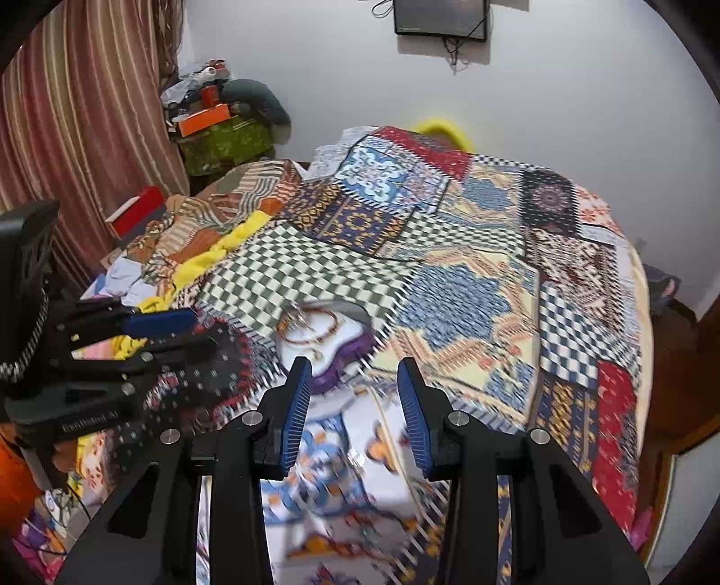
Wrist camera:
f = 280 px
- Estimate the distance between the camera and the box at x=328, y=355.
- About 9.6 inches from the camera.
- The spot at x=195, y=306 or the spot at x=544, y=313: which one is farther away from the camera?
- Looks like the spot at x=195, y=306.
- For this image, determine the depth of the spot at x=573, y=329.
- Around 10.6 inches.
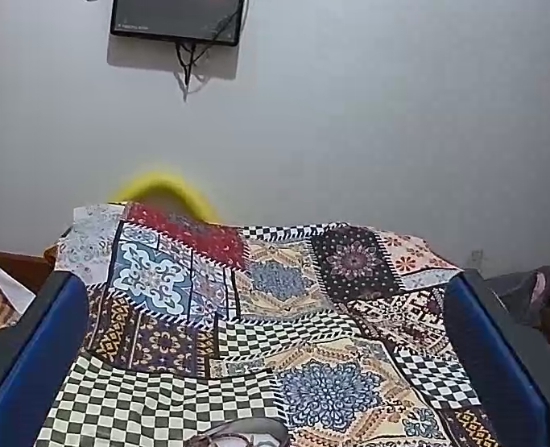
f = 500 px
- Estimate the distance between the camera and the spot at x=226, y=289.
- About 32.5 inches from the camera.
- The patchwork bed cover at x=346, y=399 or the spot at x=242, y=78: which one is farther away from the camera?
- Looks like the spot at x=242, y=78.
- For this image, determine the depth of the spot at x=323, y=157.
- Around 64.4 inches.
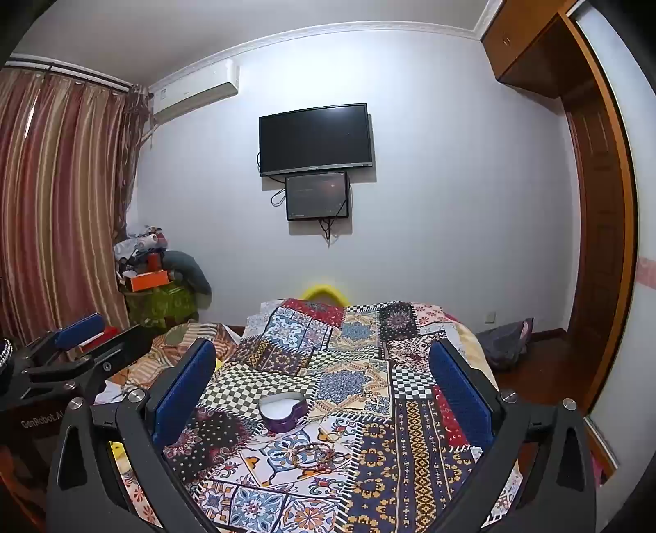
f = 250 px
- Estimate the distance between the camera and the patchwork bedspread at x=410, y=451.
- About 11.8 inches from the camera.
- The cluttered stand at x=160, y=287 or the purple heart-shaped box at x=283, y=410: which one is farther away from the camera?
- Looks like the cluttered stand.
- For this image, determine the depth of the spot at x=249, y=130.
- Around 61.2 inches.
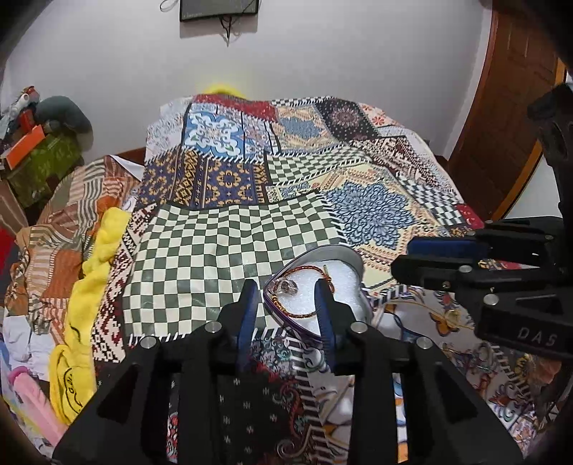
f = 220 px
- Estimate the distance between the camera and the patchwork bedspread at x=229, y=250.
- About 9.6 inches from the camera.
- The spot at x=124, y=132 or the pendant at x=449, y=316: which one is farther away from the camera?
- Looks like the spot at x=124, y=132.
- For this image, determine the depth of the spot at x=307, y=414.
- Around 5.3 inches.
